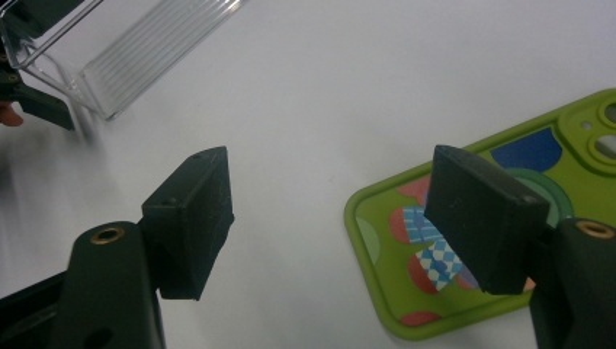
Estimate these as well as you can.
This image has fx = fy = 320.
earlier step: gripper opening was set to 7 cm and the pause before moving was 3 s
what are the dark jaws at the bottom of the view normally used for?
gripping and picking things up
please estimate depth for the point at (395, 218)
161mm or so.
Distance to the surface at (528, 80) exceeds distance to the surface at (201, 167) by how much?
Approximately 88mm.
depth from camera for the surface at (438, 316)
About 141mm from the camera.
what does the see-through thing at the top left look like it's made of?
it looks like clear plastic.
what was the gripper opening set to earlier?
7 cm
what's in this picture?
a gripper's dark jaws are over a white surface, with a green patterned board on the right and a clear rack-like item at the top left.
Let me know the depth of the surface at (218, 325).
Its depth is about 176mm.
